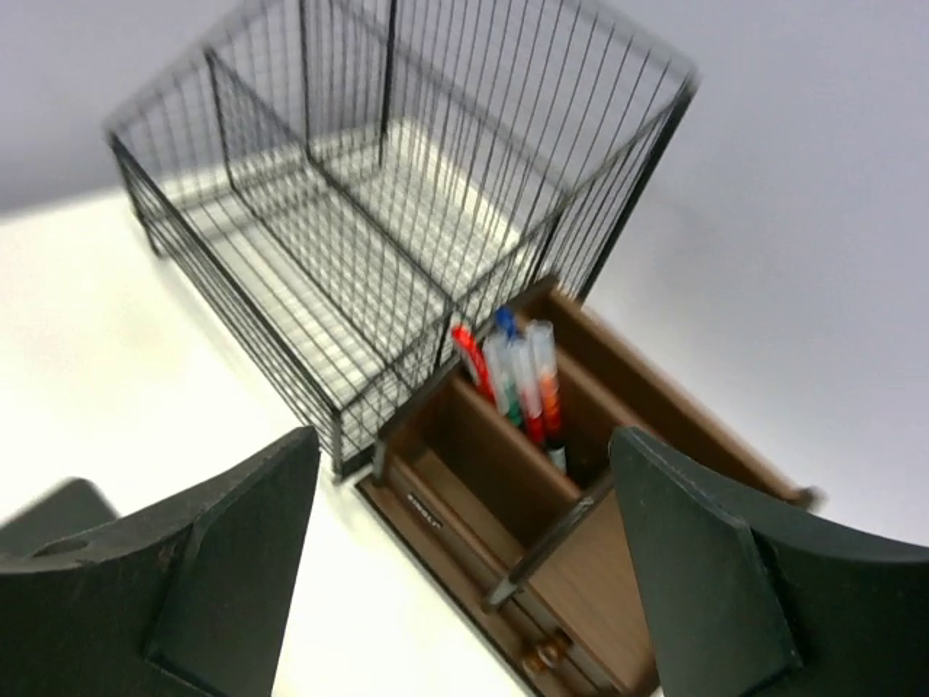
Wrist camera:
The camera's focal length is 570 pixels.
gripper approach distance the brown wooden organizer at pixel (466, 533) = 6 centimeters
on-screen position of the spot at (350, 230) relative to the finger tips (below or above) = above
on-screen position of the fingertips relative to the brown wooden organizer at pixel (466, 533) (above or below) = above
